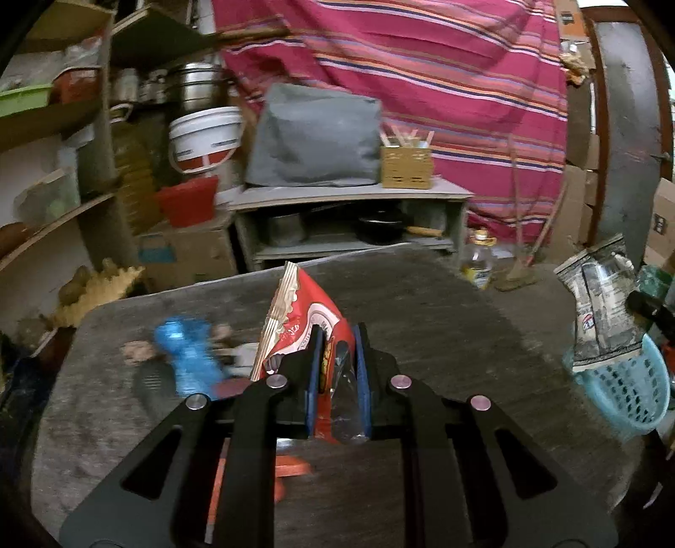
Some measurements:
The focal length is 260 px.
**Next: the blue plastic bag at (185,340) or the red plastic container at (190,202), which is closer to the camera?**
The blue plastic bag.

